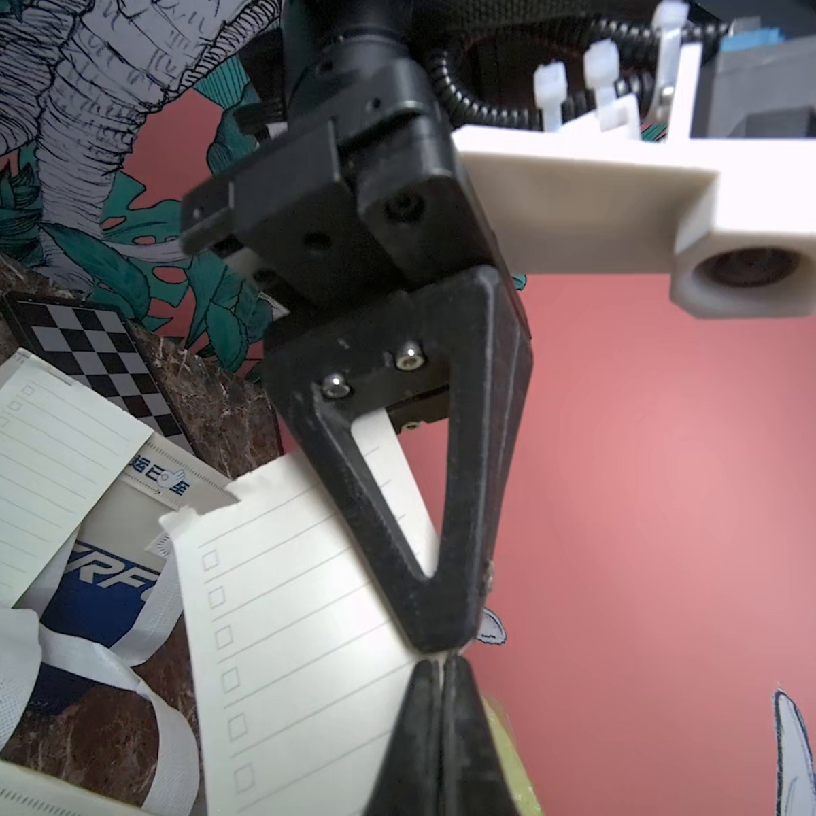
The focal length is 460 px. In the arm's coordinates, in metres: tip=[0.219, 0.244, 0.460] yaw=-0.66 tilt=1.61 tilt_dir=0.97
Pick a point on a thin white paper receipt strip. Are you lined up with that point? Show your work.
Thin white paper receipt strip: at (300, 653)
Where the gripper would land if lowered vertically: (317, 737)
Error right in the picture ≈ -0.010 m
Error up in the picture ≈ 0.014 m
Picture right, in the arm's axes = (cos(yaw), sin(yaw)) = (cos(-0.66), sin(-0.66)) = (0.790, -0.613)
Picture up, in the arm's axes = (-sin(yaw), cos(yaw)) = (0.613, 0.790)
Move = error right · picture right + error up · picture up = -0.010 · (0.790, -0.613) + 0.014 · (0.613, 0.790) = (0.001, 0.017) m
Goal = tip + move = (0.219, 0.244) + (0.001, 0.017) = (0.220, 0.261) m
Distance to move = √(0.001² + 0.017²) = 0.017 m
Lined up (within 0.02 m)? 0.017 < 0.02, so yes
